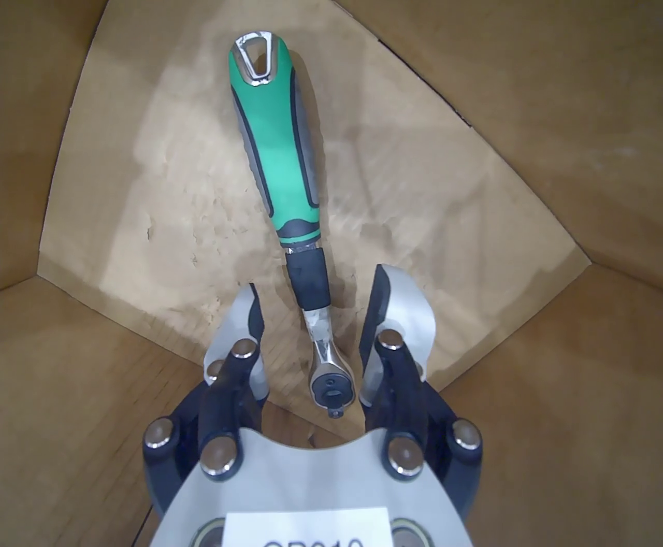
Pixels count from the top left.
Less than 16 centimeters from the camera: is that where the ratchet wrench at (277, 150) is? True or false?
True

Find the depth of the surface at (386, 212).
About 13.3 centimeters

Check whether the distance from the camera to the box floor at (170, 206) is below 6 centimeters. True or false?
False

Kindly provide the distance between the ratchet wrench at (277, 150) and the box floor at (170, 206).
About 7.3 centimeters

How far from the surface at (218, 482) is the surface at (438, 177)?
About 14.5 centimeters

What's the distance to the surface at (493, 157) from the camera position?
About 12.1 centimeters

